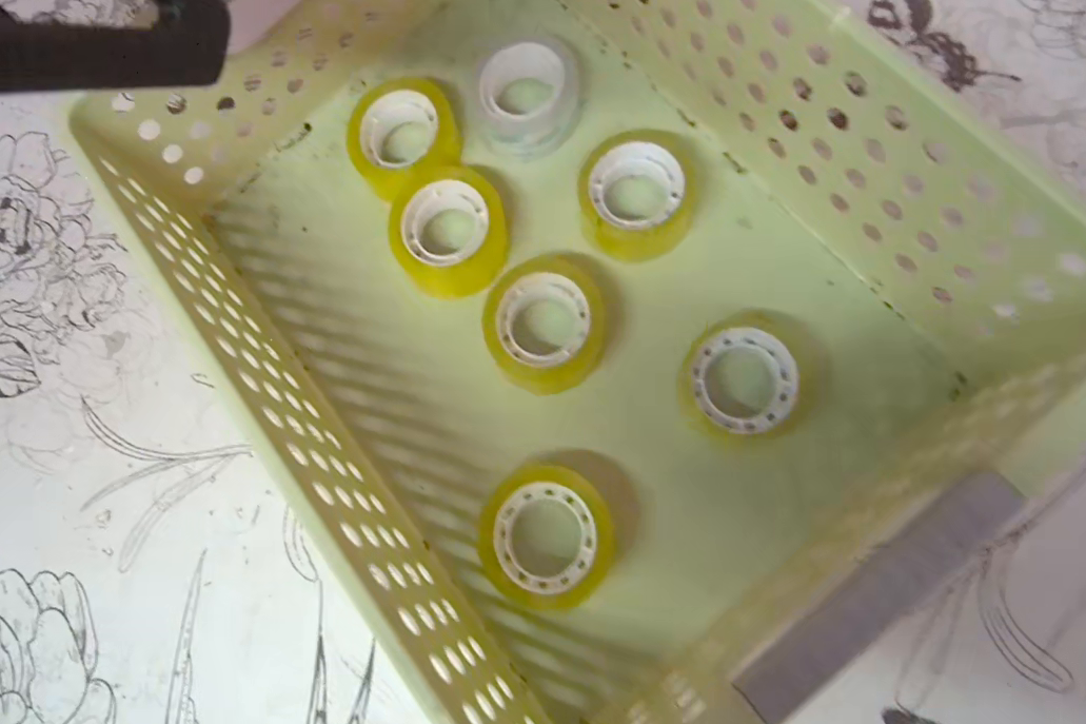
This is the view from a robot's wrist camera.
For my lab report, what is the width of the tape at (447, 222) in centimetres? 4.8 centimetres
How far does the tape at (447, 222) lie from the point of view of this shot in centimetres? 30.8 centimetres
